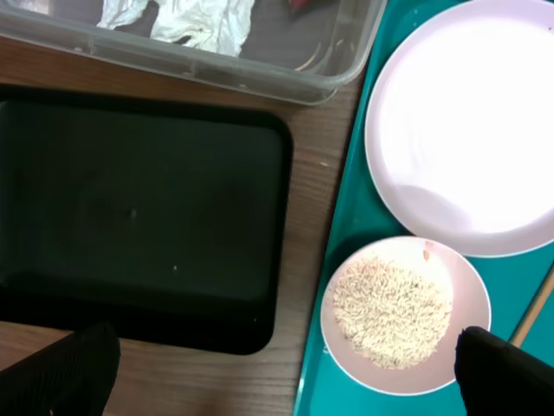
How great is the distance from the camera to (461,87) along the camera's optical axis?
28.0 cm

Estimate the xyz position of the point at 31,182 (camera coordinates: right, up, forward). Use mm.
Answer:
(-212, 22, 328)

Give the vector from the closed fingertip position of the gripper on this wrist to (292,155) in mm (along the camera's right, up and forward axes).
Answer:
(10, 73, 182)

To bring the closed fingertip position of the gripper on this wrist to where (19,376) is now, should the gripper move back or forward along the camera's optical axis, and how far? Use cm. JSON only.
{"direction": "back", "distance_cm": 2.9}

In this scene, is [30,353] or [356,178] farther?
[30,353]

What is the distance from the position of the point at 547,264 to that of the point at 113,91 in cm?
38.0

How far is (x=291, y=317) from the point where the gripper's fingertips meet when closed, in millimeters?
239

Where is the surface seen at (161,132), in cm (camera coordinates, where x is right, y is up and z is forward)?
(-9.5, 6.2, 31.1)

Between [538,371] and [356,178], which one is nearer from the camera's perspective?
[538,371]

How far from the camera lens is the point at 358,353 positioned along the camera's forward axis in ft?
0.98

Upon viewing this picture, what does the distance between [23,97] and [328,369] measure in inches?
13.55

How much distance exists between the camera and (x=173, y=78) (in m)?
0.30

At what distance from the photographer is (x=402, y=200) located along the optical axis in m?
0.29

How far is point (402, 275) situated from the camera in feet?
0.98

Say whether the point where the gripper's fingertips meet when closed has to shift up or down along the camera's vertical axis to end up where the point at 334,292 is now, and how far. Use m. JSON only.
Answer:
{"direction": "down", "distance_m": 0.034}

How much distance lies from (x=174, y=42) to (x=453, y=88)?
0.21 metres

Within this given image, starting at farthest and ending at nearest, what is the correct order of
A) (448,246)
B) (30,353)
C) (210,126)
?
(30,353) > (210,126) > (448,246)

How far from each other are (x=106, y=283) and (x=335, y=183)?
0.22m

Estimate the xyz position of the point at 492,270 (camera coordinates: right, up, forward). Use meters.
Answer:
(0.175, -0.051, 0.298)

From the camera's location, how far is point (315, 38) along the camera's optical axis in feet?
0.95

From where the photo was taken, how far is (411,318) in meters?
0.29

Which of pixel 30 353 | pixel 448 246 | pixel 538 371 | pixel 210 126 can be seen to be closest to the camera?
pixel 538 371

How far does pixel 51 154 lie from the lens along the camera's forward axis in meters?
0.32

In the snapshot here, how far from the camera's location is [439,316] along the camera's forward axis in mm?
295

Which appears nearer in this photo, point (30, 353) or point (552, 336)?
point (552, 336)

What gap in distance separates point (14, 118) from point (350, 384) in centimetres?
36.7

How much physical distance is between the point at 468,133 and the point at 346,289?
0.508ft
